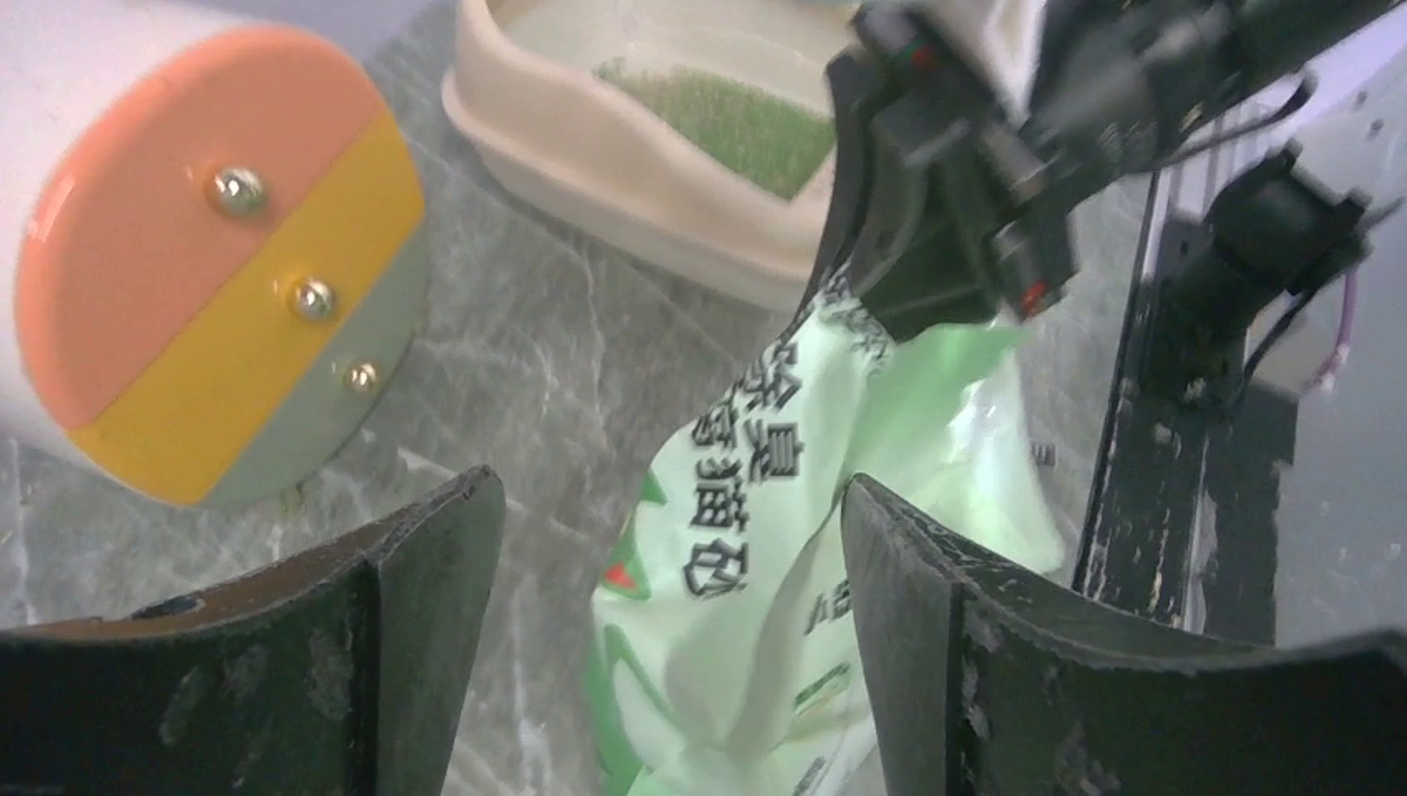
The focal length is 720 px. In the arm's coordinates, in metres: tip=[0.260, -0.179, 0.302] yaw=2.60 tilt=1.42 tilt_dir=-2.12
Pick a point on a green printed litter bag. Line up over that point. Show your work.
Green printed litter bag: pixel (725, 680)
Where the gripper would land: (670, 623)
Offset right in the picture ≈ 0.019 m
Offset up in the picture ≈ -0.020 m
Picture right, in the arm's axes = (cos(yaw), sin(yaw)) = (cos(2.60), sin(2.60)) = (-0.857, 0.516)
Picture up, in the arm's axes = (-sin(yaw), cos(yaw)) = (-0.516, -0.857)
Move = offset right · picture right + offset up · picture up = 0.019 · (-0.857, 0.516) + (-0.020) · (-0.516, -0.857) = (-0.006, 0.027) m
Target = tip + move = (0.260, -0.179) + (-0.006, 0.027) = (0.254, -0.152) m
Length of the move = √((-0.006)² + 0.027²) = 0.028 m
Already lined up (within 0.02 m)? 0.028 ≥ 0.02, so no
